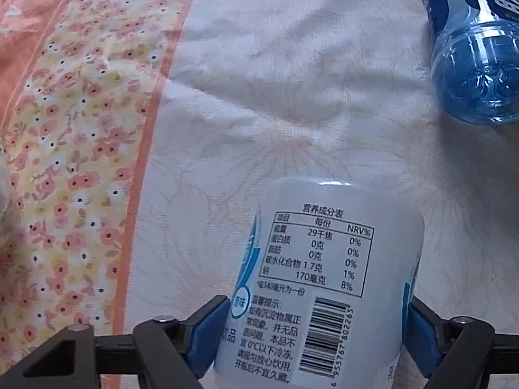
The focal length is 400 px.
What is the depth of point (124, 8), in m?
0.218
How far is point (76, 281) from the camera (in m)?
0.160
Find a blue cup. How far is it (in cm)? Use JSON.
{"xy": [486, 37], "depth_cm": 15.0}
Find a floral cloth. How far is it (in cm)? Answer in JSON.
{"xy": [85, 138], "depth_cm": 18.5}
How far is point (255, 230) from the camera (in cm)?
12.0
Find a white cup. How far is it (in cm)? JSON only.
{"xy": [322, 296], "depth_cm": 10.5}
